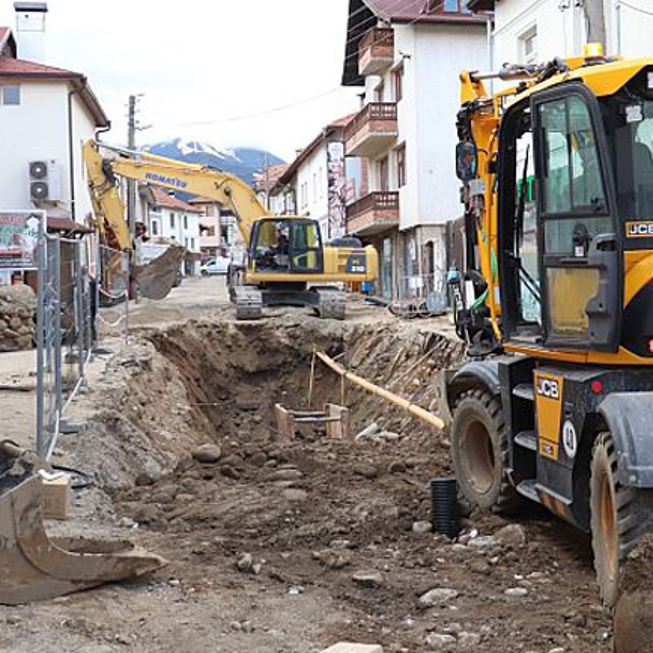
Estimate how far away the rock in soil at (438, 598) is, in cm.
612.9
